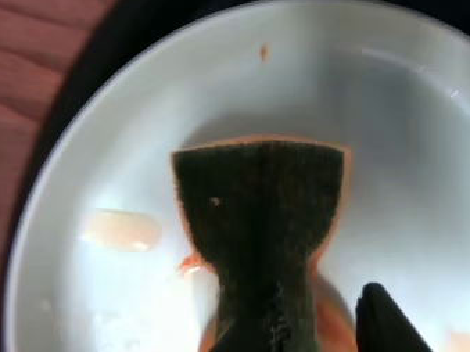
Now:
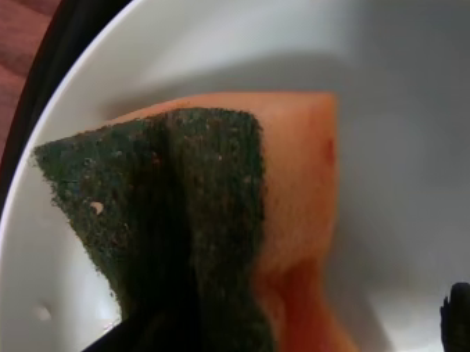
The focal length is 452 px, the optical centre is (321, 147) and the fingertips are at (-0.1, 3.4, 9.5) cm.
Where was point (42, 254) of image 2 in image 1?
[47, 257]
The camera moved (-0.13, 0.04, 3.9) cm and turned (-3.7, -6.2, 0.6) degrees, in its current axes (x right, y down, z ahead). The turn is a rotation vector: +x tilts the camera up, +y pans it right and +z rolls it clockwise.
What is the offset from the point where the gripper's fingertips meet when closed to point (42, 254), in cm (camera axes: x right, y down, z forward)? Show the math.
In image 1: (47, 257)
Lens distortion: small
Corrected for the turn = (47, 257) rotated by (3.7, 6.2, -0.6) degrees = (114, 224)
Disparity in x = 114 - 42 = 72 px
Pixels from centre = 114 - 321 = -207 px
Depth = (focal length * move right - pixels from centre * move ahead) / disparity = (452 * (-0.13) - (-207) * 3.9) / 72 = (-58.76 - (-807.3)) / 72 = 748.54 / 72 = 10.4 cm
Right of the camera = (x - centre x) * depth / focal length = (42 - 321) * 10.4 / 452 = -6.4 cm
Down from the camera = (y - centre y) * depth / focal length = (254 - 147) * 10.4 / 452 = 2.5 cm
From the fingertips = (right, down, depth) - fingertips = (-6.4, 2.5, 10.4) - (-0.1, 3.4, 9.5) = (-6.3, -0.9, 0.9) cm
Would the fingertips close on that exact spot? no
